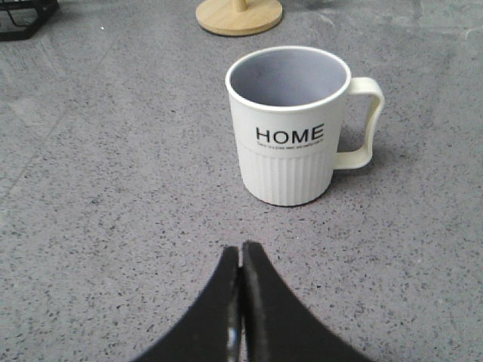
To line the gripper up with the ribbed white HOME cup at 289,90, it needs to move 36 millimeters right.
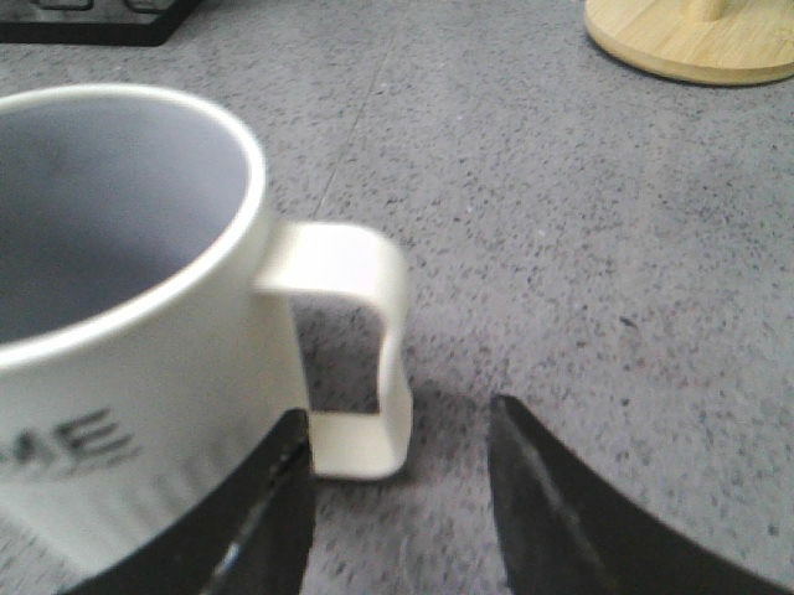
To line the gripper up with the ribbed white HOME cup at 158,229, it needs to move 58 millimeters left.
